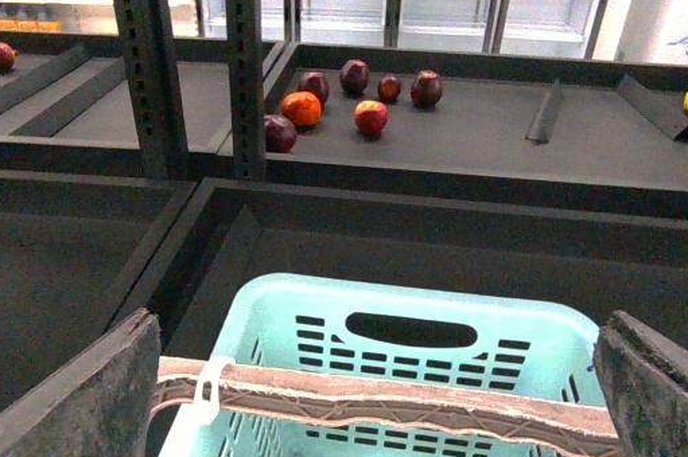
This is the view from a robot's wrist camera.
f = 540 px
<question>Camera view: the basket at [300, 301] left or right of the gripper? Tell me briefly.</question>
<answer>Left, that's it.</answer>
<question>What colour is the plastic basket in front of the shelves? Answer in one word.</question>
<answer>Turquoise</answer>
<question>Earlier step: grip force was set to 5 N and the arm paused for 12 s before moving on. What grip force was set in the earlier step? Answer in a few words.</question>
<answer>5 N</answer>
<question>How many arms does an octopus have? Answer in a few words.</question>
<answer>Eight arms</answer>
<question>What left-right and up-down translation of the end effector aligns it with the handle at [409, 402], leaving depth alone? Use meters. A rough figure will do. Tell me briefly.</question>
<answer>0.02 metres to the right and 0.10 metres down, then it's aligned.</answer>
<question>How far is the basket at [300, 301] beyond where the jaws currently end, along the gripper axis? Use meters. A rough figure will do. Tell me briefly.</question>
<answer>0.28 metres from the fingertips.</answer>
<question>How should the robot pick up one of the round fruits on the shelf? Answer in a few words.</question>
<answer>Gently, to avoid bruising it.</answer>
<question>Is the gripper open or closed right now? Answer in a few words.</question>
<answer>It is open.</answer>
